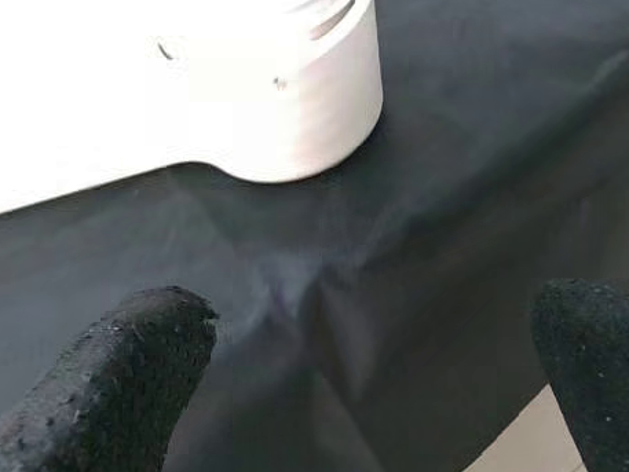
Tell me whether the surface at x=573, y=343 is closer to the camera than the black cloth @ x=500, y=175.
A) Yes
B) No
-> A
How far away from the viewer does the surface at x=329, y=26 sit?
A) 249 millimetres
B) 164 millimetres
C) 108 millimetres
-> B
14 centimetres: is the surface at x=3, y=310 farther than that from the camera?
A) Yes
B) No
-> A
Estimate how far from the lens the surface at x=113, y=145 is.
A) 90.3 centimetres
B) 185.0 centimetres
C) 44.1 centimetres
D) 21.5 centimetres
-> D
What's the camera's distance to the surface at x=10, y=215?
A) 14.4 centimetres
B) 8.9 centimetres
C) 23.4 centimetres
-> C
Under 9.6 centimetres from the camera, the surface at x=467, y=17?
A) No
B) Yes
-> A
